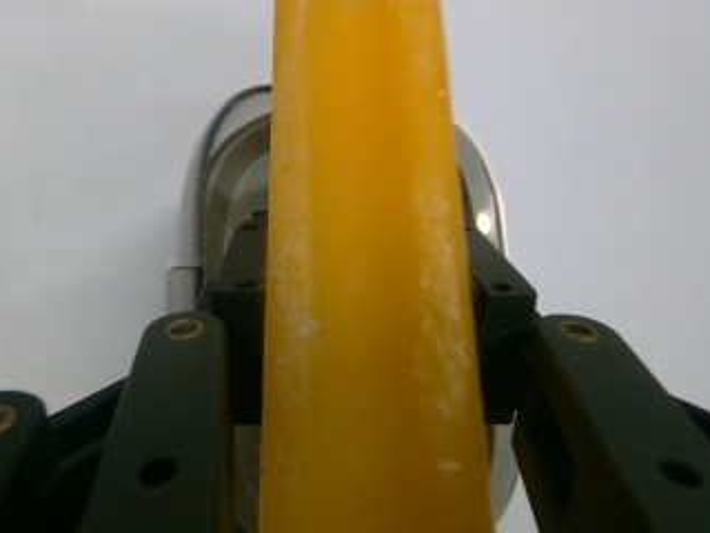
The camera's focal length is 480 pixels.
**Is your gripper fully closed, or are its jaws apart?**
Jaws apart

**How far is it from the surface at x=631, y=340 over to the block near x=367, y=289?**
168 millimetres

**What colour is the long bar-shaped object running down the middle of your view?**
Yellow-orange

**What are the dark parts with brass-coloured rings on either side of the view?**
Your gripper's fingers

